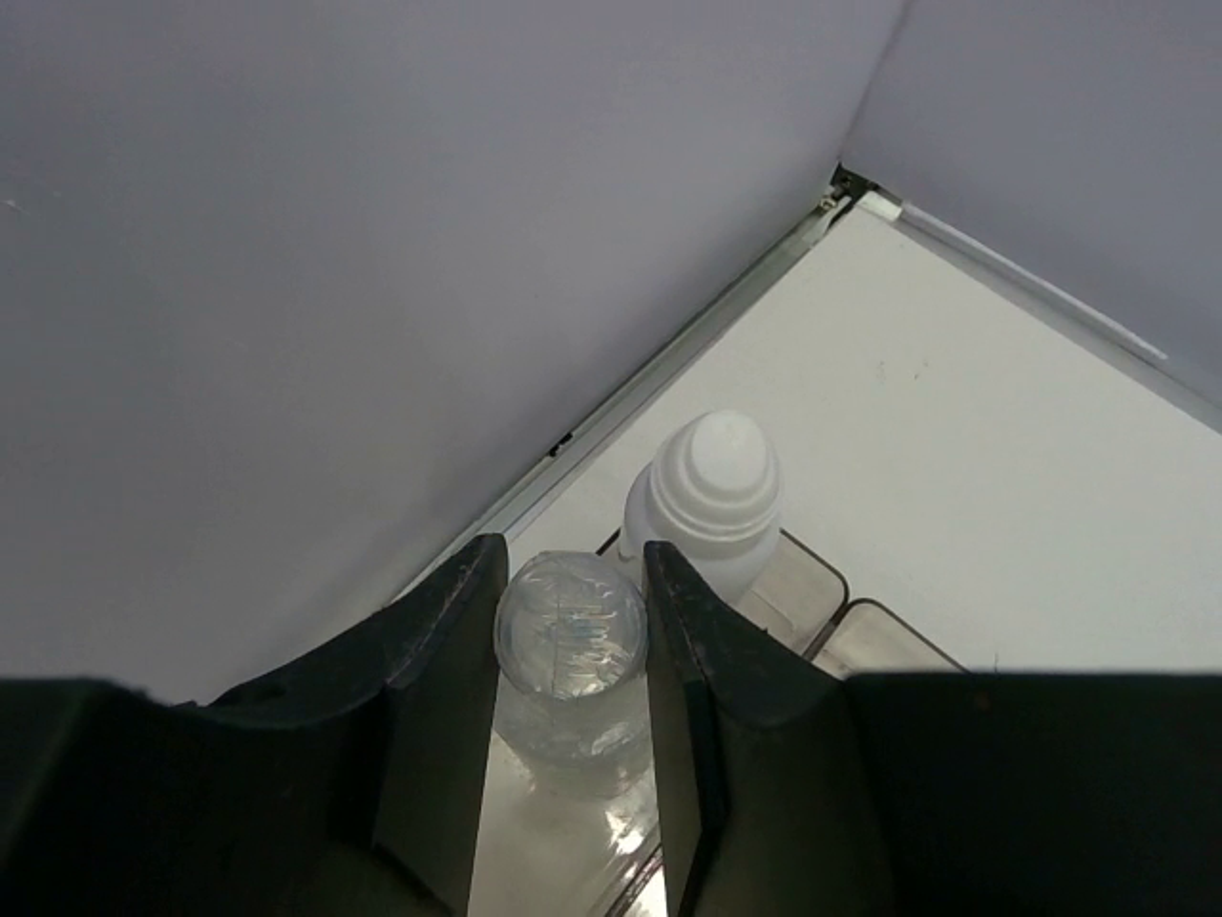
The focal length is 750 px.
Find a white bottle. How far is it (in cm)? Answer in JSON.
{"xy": [703, 497], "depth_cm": 17.9}
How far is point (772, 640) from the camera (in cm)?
9.1
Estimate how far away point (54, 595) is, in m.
0.19
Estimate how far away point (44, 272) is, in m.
0.14
